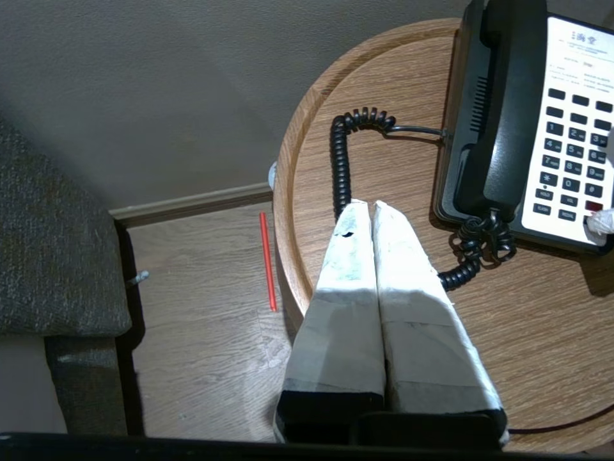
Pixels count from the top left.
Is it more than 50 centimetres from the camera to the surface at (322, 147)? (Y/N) N
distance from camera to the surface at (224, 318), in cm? The depth is 90.7 centimetres.
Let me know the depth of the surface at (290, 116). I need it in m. Somewhere near 0.695 metres.
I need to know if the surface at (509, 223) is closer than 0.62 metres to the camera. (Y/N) Y
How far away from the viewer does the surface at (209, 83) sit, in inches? The camera is 22.5 inches from the surface at (209, 83).
